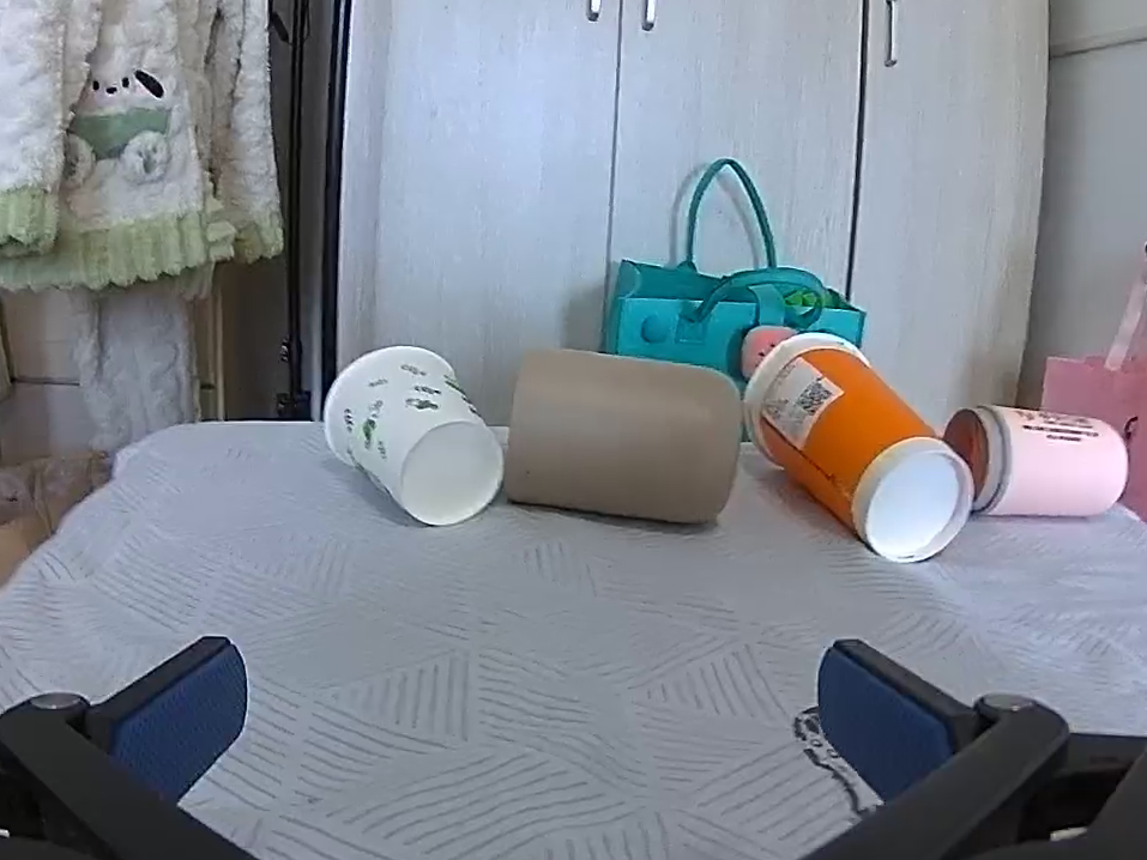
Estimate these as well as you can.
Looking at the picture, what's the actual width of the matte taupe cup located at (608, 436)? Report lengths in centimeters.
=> 7.2 cm.
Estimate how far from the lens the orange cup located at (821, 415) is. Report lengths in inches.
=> 16.8 in.
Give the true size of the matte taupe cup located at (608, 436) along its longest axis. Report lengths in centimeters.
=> 10.2 cm.
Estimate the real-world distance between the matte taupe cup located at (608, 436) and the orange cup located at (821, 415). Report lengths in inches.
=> 4.6 in.
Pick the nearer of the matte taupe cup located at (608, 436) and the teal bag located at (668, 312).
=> The matte taupe cup.
